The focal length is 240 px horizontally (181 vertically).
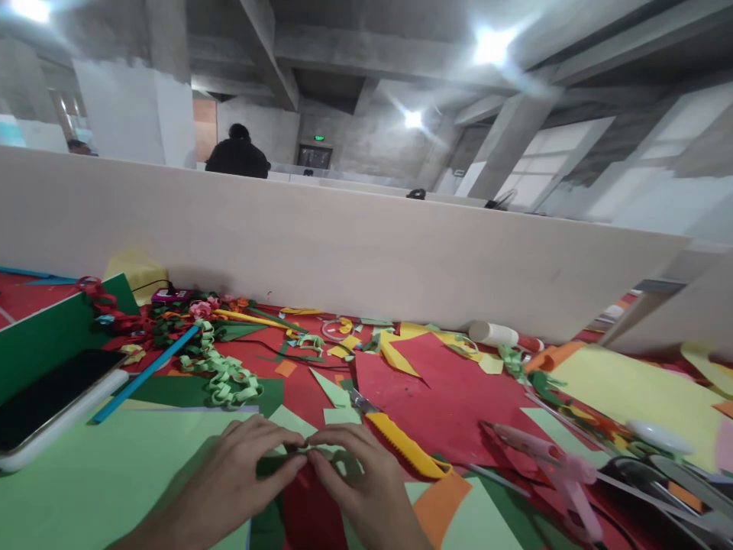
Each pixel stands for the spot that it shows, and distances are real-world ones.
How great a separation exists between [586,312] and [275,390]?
2.734 ft

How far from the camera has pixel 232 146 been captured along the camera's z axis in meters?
1.77

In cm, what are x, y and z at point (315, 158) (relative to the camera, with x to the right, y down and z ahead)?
(-127.1, -375.8, 569.3)

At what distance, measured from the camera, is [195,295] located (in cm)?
51.1

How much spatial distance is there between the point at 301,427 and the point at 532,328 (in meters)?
0.71

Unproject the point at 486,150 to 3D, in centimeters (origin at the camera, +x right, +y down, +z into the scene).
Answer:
(171.9, -249.2, 414.2)

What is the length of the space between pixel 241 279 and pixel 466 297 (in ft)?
1.92

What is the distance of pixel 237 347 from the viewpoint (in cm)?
44.8

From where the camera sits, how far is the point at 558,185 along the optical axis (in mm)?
5635

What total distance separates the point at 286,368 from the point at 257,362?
0.197 feet

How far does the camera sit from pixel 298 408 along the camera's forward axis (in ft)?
1.22

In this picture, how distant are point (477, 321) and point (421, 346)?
0.671ft

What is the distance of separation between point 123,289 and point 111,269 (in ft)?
0.63

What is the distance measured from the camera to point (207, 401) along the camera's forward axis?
0.33m

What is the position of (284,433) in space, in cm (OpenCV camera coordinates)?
(-9.5, 24.1, 26.4)

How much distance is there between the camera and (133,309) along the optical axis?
0.42 m

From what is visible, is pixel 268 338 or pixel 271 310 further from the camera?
pixel 271 310

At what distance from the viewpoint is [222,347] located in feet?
1.44

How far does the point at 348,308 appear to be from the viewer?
26.05 inches
